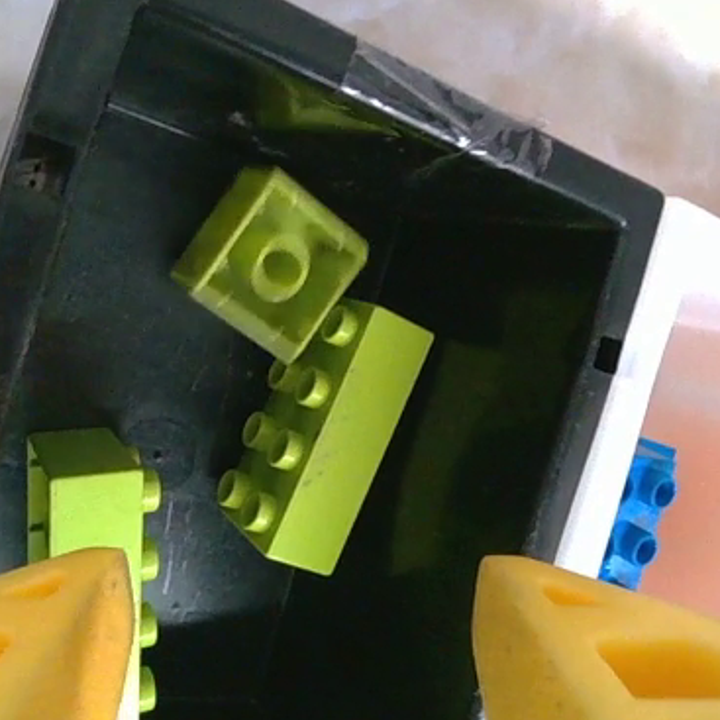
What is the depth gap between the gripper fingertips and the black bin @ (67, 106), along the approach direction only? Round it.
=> 3 cm along the approach axis.
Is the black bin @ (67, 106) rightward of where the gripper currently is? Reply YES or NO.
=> NO
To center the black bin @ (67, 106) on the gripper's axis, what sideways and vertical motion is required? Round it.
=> It's 3 cm to the left and 5 cm up in the gripper's frame.
